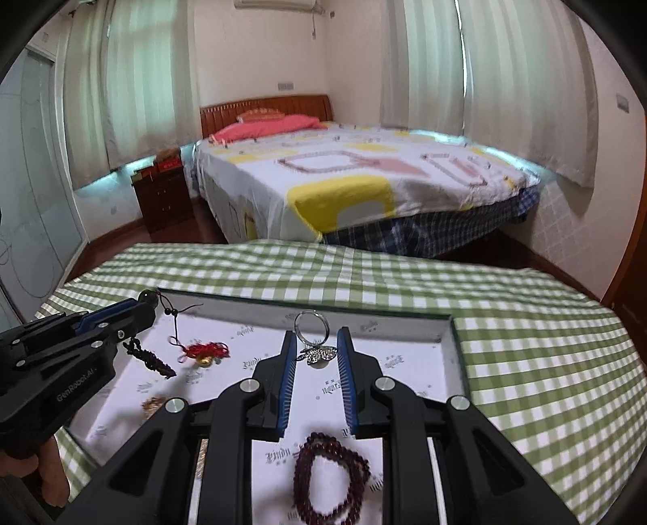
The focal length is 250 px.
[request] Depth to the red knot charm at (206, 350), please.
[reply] It's about 212mm away.
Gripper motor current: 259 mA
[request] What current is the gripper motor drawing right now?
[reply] The gripper motor is drawing 259 mA.
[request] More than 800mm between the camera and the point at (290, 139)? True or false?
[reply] True
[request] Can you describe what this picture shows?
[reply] A two-jawed black gripper reaches over a white tray of bracelets and small trinkets on a checked cloth, with a bed and curtained windows in the background.
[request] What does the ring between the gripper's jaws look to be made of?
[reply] Silvery metal
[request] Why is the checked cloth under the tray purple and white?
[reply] It's green and white, not purple.
